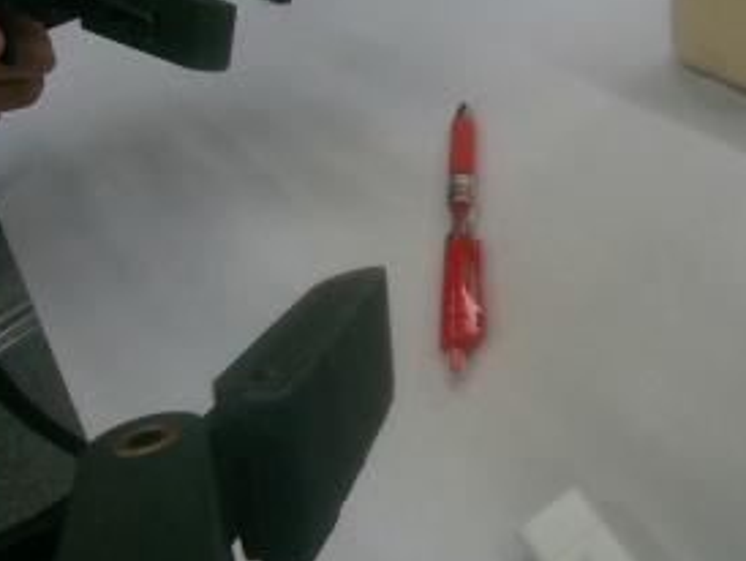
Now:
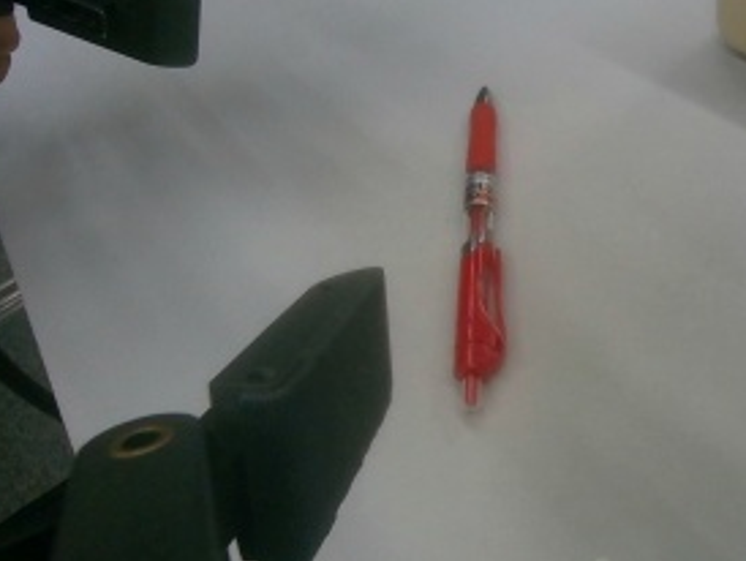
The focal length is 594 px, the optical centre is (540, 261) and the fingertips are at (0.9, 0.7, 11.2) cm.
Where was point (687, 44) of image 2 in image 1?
[645, 63]
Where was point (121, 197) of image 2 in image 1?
[136, 213]
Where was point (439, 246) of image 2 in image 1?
[425, 239]
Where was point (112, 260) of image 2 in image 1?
[128, 270]
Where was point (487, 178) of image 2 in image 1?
[467, 178]
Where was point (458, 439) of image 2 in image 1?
[445, 405]
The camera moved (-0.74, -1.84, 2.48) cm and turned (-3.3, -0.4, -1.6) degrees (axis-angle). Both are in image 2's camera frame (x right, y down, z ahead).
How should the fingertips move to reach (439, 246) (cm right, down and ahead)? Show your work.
Same point in image 1: (425, 239)
Lens distortion: small
Without the rotation = (425, 239) rotated by (3.3, 0.4, 1.6) degrees = (430, 202)
Parallax in y = 202 − 246 = -44 px
Pixels from centre = 202 − 261 = -59 px
Depth = (focal length × move down − pixels from centre × move ahead) ÷ parallax = (594 × (-1.84) − (-59) × 2.48) ÷ (-44) = (-1092.96 − (-146.32)) ÷ (-44) = -946.64 ÷ (-44) = 21.5 cm
Right of the camera = (x − centre x) × depth ÷ focal length = (439 − 540) × 21.5 ÷ 594 = -3.7 cm
Down from the camera = (y − centre y) × depth ÷ focal length = (246 − 261) × 21.5 ÷ 594 = -0.5 cm
Offset = (right, down, depth) − fingertips = (-3.7, -0.5, 21.5) − (0.9, 0.7, 11.2) = (-4.6, -1.2, 10.3) cm
Between the fingers? no
